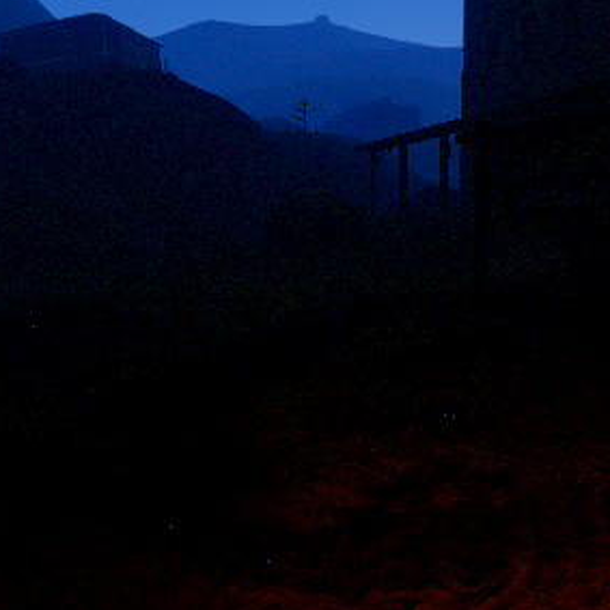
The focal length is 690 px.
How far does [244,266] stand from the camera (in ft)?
62.7

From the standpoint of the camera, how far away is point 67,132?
28.3 meters

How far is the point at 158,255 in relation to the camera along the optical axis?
976 inches

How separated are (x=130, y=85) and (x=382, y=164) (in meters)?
20.7

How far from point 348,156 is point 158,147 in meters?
14.2

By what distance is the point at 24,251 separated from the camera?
20439mm

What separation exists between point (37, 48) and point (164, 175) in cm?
2487

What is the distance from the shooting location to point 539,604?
2691mm

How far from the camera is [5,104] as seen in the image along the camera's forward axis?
29.2 meters

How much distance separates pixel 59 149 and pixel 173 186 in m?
4.79

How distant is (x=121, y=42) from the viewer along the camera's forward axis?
4843 cm

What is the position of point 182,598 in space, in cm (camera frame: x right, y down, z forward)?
(-51, 120, 266)

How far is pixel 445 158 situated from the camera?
2466cm

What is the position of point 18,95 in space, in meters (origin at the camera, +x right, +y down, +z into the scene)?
(-12.65, -9.09, 29.72)

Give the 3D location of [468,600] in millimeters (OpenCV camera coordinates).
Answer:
(619, 1157, 2720)

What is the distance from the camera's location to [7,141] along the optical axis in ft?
90.0

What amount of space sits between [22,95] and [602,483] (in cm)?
3120
